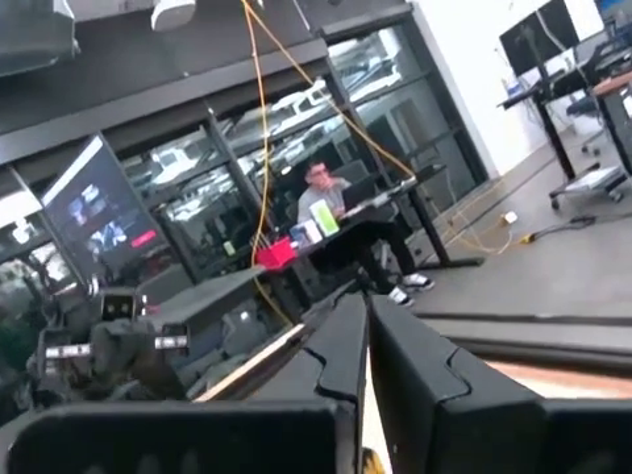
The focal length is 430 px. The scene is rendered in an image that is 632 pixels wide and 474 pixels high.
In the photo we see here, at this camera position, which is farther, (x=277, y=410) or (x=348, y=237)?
(x=348, y=237)

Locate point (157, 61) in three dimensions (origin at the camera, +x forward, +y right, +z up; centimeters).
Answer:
(364.4, -134.3, 149.3)

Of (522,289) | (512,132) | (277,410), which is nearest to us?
(277,410)

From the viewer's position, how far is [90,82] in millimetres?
3363

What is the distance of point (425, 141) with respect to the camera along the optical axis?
5179 mm

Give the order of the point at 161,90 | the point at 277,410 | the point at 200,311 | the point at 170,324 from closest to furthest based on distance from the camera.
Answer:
the point at 277,410 → the point at 170,324 → the point at 200,311 → the point at 161,90

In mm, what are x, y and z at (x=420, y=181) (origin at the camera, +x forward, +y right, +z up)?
(3155, 786, 419)

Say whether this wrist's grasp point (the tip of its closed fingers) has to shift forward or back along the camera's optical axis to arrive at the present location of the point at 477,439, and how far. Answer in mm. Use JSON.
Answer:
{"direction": "back", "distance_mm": 62}

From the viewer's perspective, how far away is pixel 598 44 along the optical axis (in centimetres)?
283.2

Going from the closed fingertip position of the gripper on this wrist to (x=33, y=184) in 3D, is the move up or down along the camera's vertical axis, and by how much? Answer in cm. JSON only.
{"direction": "up", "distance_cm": 40.0}

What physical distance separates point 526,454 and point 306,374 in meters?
0.034

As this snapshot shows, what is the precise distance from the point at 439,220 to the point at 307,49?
7.532 feet

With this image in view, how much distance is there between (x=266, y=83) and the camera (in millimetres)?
4197

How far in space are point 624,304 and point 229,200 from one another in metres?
3.080

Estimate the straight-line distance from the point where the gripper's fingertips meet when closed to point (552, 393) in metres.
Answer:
0.380

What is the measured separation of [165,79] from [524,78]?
9.596ft

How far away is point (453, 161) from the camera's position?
17.526 feet

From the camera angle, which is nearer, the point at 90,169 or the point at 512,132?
the point at 90,169

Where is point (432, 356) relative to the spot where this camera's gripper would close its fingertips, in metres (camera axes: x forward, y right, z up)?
(-0.039, 0.004, -0.001)

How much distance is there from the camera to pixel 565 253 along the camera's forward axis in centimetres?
266.6

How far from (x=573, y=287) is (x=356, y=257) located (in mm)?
1474

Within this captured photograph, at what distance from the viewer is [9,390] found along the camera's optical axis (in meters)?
3.145

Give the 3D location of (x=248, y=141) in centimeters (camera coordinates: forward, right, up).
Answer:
(407.4, -63.9, 90.8)

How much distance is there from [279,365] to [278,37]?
13.728ft

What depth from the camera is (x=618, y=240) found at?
2.471m

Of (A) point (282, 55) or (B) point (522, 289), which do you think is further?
(A) point (282, 55)

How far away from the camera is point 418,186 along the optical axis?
3.169 metres
